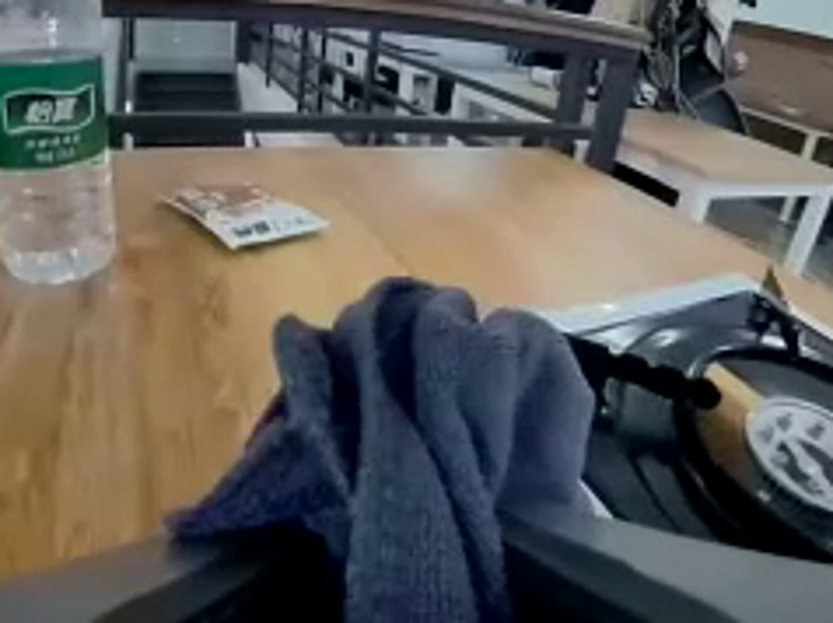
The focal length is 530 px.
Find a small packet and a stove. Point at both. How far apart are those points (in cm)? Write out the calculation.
Small packet: pixel (239, 215), depth ≈ 44.1 cm
Stove: pixel (803, 446), depth ≈ 18.0 cm
Offset across the image ≈ 31.9 cm
Depth offset = 44.1 − 18.0 = 26.1 cm
Distance = √(offset across the image² + depth offset²) = √(31.9² + 26.1²) = 41.2 cm
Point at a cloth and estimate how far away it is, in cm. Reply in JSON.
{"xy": [418, 544], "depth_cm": 7.1}
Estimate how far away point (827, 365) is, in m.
0.212
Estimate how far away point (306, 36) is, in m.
3.585
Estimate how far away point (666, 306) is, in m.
0.265
